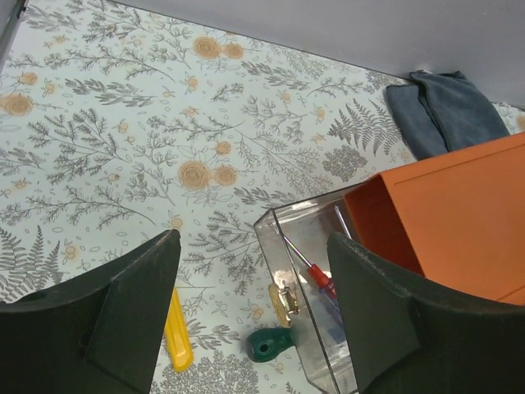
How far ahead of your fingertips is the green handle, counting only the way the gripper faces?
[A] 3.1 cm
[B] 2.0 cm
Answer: [B] 2.0 cm
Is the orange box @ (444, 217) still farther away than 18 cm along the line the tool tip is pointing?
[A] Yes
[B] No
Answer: [B] No
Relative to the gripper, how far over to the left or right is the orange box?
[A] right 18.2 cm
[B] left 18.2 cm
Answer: [A] right 18.2 cm
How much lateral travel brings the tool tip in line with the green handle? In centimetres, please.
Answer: right 1.3 cm
